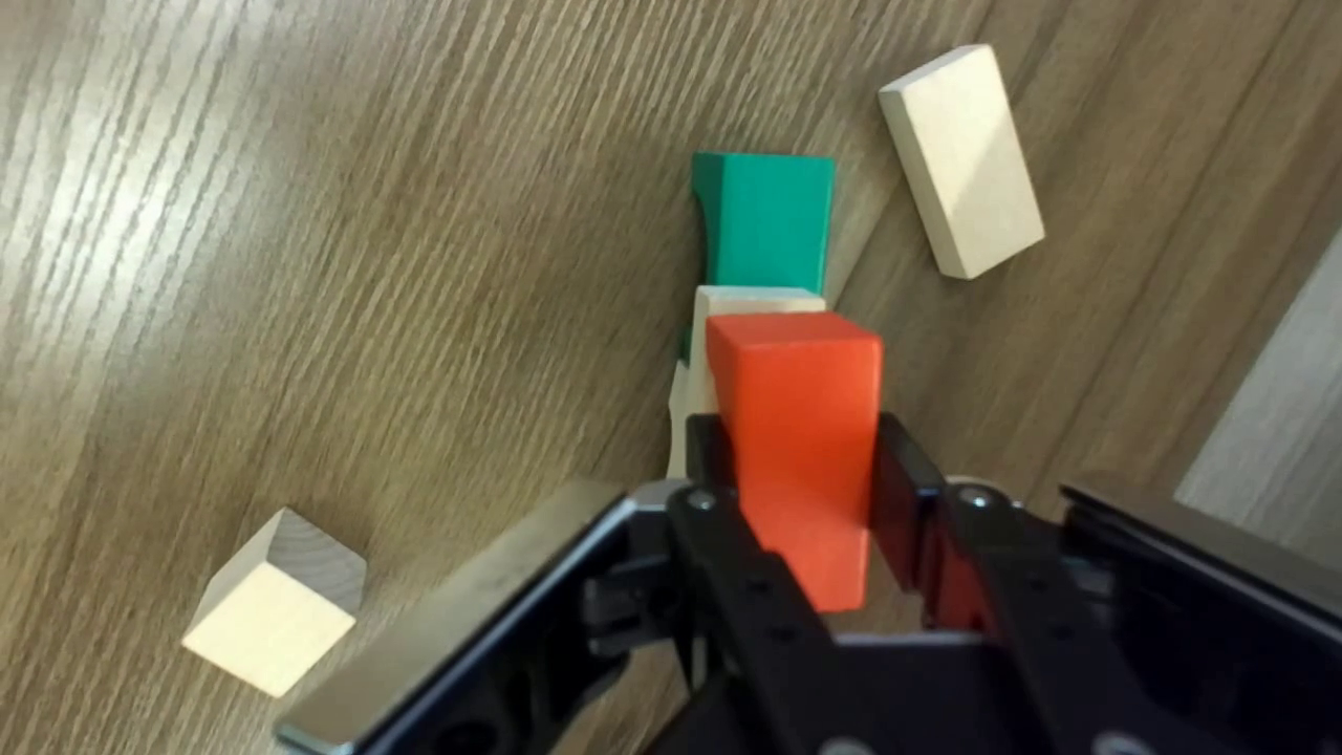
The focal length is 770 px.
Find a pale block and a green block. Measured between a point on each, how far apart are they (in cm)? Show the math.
Pale block: pixel (944, 103), depth ≈ 21.0 cm
Green block: pixel (766, 192), depth ≈ 19.0 cm
Gap across the image ≈ 5.9 cm
Depth gap = 21.0 − 19.0 = 2.0 cm
Distance = √(gap across the image² + depth gap²) = √(5.9² + 2.0²) = 6.2 cm
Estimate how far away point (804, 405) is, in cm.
15.5
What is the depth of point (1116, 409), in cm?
27.2
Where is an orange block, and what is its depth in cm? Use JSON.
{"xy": [794, 363], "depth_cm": 15.2}
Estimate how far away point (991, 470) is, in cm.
26.8
